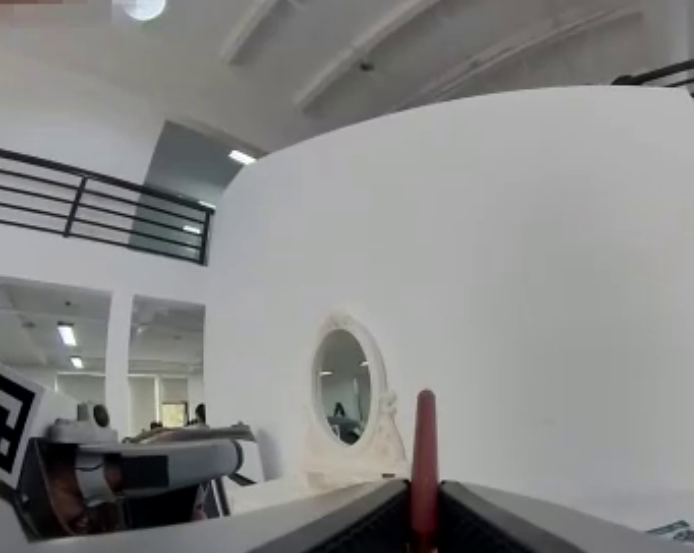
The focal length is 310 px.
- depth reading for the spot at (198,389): 7.65 meters.
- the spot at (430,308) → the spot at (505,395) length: 0.46 meters.
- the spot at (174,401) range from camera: 7.99 meters.
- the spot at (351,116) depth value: 5.89 meters.
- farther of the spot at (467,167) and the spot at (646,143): The spot at (467,167).
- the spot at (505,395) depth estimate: 0.87 meters.
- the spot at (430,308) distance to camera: 1.20 meters.
